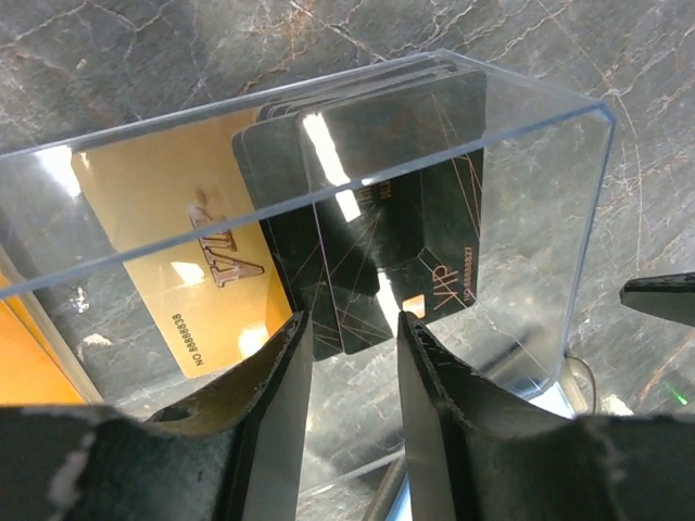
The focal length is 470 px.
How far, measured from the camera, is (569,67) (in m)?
0.160

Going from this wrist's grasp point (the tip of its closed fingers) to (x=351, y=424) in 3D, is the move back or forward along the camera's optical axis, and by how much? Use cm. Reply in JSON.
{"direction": "forward", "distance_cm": 7.9}

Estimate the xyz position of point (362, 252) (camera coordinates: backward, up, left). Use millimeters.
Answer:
(-140, 2, -4)

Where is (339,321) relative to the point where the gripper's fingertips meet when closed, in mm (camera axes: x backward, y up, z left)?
(-4, -1, 5)

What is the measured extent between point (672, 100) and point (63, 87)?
21.3cm

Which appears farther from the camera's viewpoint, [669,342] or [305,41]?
[669,342]

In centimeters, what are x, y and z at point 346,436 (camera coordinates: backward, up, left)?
(-23.3, -8.8, 0.0)

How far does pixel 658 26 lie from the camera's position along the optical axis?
0.163m

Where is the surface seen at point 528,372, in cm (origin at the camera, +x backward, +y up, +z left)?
(-26.0, -6.3, -10.1)

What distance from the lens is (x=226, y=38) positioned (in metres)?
0.118

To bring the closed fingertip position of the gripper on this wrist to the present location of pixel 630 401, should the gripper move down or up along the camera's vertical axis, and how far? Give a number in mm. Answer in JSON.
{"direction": "down", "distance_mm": 85}

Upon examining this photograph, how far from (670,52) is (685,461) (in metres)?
0.195

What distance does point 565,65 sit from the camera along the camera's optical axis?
0.159 meters

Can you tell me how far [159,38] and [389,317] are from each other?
0.105 metres

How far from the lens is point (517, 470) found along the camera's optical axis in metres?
0.042

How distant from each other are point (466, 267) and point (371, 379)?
8.3 cm

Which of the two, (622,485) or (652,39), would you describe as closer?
(622,485)

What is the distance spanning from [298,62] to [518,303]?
154mm

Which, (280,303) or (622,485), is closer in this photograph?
(622,485)

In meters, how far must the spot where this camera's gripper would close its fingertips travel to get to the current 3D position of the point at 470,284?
0.045

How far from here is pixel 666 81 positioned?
0.179m

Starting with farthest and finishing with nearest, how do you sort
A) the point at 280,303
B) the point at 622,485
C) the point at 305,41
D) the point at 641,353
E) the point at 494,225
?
the point at 641,353
the point at 494,225
the point at 280,303
the point at 305,41
the point at 622,485

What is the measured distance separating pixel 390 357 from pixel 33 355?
134 mm

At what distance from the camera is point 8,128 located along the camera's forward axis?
113 millimetres

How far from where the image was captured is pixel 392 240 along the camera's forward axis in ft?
0.465

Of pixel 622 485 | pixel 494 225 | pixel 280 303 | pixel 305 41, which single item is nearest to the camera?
pixel 622 485

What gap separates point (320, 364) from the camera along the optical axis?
0.197 m
